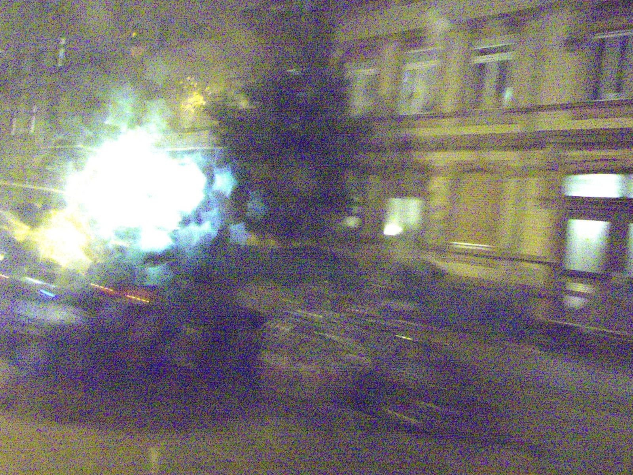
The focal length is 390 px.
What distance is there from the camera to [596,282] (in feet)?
31.3

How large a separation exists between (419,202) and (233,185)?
17.9 feet

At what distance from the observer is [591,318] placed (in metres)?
9.54

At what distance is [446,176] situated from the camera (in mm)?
11105

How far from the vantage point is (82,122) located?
2043 cm

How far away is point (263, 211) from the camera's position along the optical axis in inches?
382

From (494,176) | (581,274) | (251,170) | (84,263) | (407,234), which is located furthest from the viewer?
(407,234)

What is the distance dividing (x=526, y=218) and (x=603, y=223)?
1.60 m

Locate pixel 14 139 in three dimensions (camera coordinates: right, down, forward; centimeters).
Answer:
(-1873, -587, 2359)

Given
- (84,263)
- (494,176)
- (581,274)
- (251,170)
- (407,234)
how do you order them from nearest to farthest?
1. (84,263)
2. (251,170)
3. (581,274)
4. (494,176)
5. (407,234)

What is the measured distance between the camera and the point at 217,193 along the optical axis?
1033 centimetres

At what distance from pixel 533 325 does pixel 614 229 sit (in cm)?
378

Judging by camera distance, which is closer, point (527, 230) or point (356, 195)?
point (527, 230)

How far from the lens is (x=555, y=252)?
32.1 feet

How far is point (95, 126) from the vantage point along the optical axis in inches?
779

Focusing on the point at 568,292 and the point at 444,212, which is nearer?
the point at 568,292

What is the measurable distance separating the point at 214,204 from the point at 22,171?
1856 centimetres

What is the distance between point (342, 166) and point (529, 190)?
4726 millimetres

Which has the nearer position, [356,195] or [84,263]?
[84,263]

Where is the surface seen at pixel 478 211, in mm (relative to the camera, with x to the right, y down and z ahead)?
(4397, -675, 10835)

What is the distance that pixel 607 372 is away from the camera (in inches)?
231

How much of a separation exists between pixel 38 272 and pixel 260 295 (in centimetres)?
633

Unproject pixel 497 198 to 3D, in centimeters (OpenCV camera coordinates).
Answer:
(480, -98, 1062)
